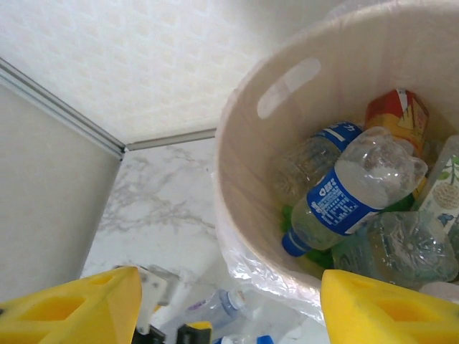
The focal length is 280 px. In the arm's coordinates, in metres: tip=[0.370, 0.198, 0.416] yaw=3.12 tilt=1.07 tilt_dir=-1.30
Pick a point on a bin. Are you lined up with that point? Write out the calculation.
Bin: at (319, 82)
Spot straight below the gripper: (365, 337)
Offset right in the picture ~ 0.034 m (measured in the arm's xy plane; from this camera angle, the point appears left of the landing spot)
Offset up in the picture ~ 0.248 m
Picture right, in the arm's axes = (cos(yaw), sin(yaw)) = (cos(3.12), sin(3.12)) = (-1.000, 0.022)
Picture up, in the arm's axes = (-sin(yaw), cos(yaw)) = (-0.022, -1.000)
Move = offset right * picture right + offset up * picture up = 0.034 * (-1.000, 0.022) + 0.248 * (-0.022, -1.000) = (-0.039, -0.247) m
Goal = tip + move = (0.370, 0.198) + (-0.039, -0.247) = (0.331, -0.049) m
Distance to move = sqrt((-0.039)**2 + (-0.247)**2) = 0.250 m
Lined up (within 0.02 m)? 0.250 >= 0.02, so no
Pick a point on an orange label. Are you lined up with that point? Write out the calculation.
Orange label: at (399, 111)
Spot straight below the gripper: (365, 337)
Offset right in the picture ~ 0.103 m
Offset up in the picture ~ 0.200 m
Picture right, in the arm's axes = (cos(yaw), sin(yaw)) = (cos(3.12), sin(3.12)) = (-1.000, 0.022)
Picture up, in the arm's axes = (-sin(yaw), cos(yaw)) = (-0.022, -1.000)
Move = offset right * picture right + offset up * picture up = 0.103 * (-1.000, 0.022) + 0.200 * (-0.022, -1.000) = (-0.107, -0.198) m
Goal = tip + move = (0.370, 0.198) + (-0.107, -0.198) = (0.263, 0.000) m
Distance to move = sqrt((-0.107)**2 + (-0.198)**2) = 0.225 m
Lined up (within 0.02 m)? 0.225 >= 0.02, so no
